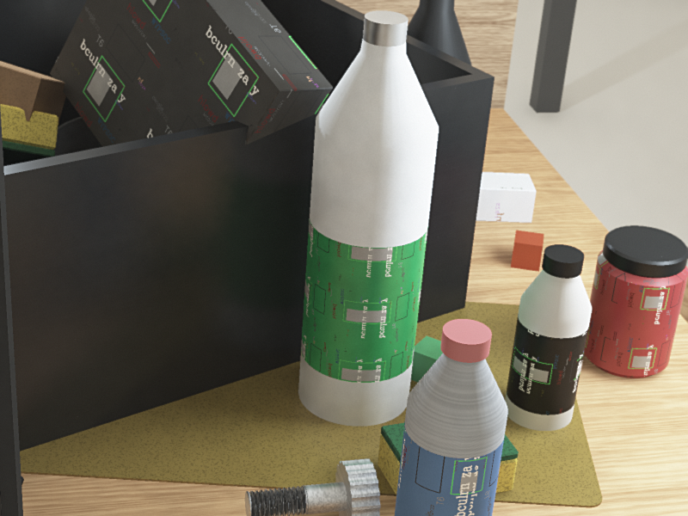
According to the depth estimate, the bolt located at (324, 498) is 35 in from the camera.
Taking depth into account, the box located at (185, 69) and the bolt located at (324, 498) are 13 in apart.
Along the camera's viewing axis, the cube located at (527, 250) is 49 in out.
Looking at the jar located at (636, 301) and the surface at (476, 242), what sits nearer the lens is the jar located at (636, 301).
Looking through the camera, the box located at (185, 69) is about 39 in away.
